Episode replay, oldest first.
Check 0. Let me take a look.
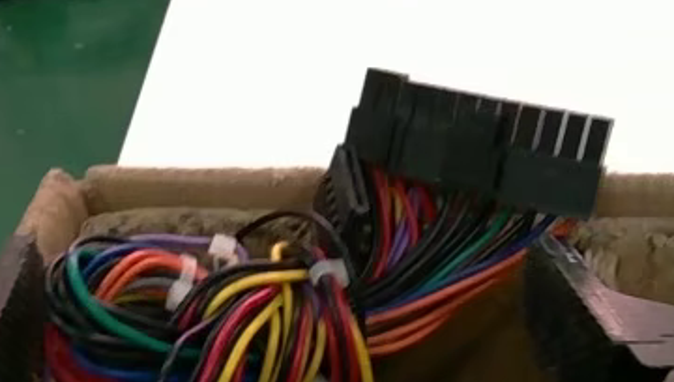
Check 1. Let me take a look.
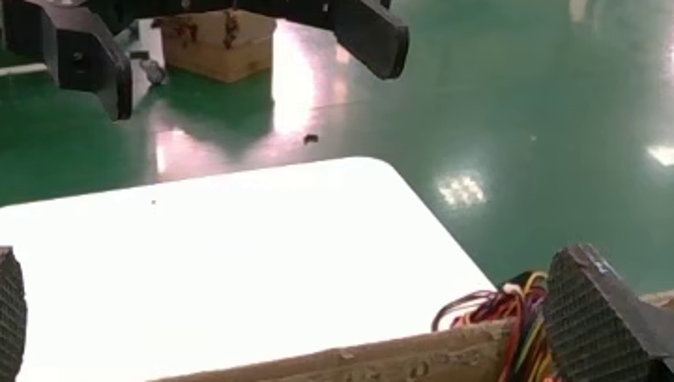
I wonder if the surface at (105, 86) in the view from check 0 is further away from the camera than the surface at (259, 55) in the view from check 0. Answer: Yes.
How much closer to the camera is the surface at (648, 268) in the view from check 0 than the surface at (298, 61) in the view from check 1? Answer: 328.7 cm.
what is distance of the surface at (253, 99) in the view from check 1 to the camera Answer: Roughly 314.0 cm.
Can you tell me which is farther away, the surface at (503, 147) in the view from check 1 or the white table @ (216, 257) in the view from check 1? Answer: The surface at (503, 147) in the view from check 1.
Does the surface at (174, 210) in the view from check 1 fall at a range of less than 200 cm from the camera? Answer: Yes.
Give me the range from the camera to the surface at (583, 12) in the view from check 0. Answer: Roughly 77.4 cm.
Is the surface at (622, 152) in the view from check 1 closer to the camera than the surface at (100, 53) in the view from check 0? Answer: No.
